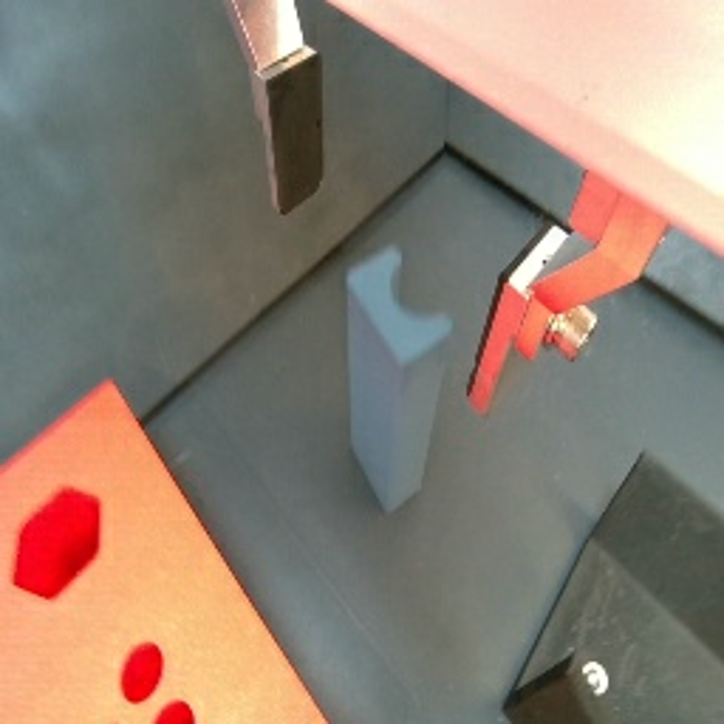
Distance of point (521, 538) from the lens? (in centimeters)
22.5
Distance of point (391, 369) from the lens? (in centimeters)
16.1
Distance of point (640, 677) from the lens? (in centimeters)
19.0
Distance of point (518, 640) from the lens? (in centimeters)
20.4
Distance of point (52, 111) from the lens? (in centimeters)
22.3
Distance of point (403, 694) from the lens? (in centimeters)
19.5
